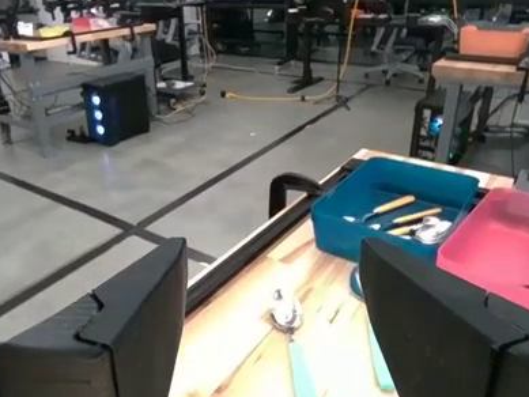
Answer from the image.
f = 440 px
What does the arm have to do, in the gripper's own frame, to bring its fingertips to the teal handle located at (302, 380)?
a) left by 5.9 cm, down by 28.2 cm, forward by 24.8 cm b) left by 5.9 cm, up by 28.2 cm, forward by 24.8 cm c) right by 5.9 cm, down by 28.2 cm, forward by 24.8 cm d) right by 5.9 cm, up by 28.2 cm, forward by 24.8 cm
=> c
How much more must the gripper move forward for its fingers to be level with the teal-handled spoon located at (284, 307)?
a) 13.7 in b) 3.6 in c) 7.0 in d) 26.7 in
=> a
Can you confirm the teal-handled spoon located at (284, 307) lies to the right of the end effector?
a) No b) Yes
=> b
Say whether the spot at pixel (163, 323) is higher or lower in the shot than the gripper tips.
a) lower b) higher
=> a
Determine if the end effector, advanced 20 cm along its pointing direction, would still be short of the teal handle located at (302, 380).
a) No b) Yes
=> b
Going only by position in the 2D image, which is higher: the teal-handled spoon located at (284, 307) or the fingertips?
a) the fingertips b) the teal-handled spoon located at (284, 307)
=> a
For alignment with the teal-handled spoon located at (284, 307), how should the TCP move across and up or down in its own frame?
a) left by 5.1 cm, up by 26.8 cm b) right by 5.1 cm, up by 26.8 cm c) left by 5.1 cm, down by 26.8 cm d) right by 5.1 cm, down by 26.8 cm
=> d
